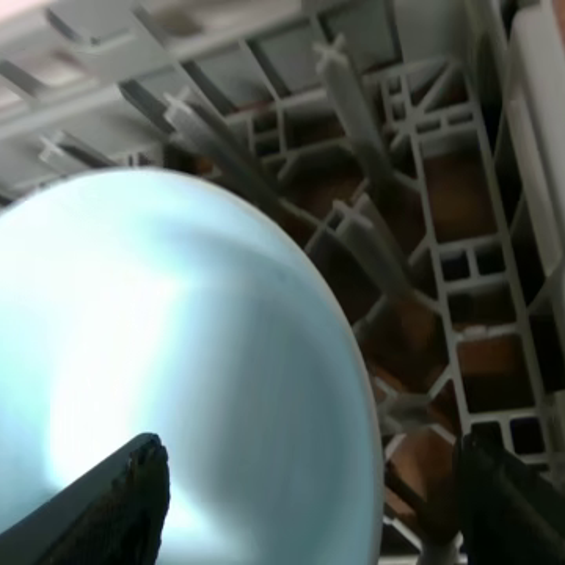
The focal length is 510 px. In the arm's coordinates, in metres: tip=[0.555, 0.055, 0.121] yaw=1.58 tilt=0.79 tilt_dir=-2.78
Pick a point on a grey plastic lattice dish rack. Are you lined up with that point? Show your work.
Grey plastic lattice dish rack: pixel (153, 93)
Where the gripper would land if it went straight down: (396, 444)
Error right in the picture ≈ -0.103 m
Error up in the picture ≈ 0.157 m
Picture right, in the arm's axes = (cos(yaw), sin(yaw)) = (cos(1.58), sin(1.58)) = (-0.009, 1.000)
Picture up, in the arm's axes = (-sin(yaw), cos(yaw)) = (-1.000, -0.009)
Move = error right · picture right + error up · picture up = -0.103 · (-0.009, 1.000) + 0.157 · (-1.000, -0.009) = (-0.156, -0.104) m
New position = tip + move = (0.555, 0.055) + (-0.156, -0.104) = (0.399, -0.049) m
Length of the move = √((-0.156)² + (-0.104)²) = 0.187 m
Lined up (within 0.02 m)? 0.187 ≥ 0.02, so no
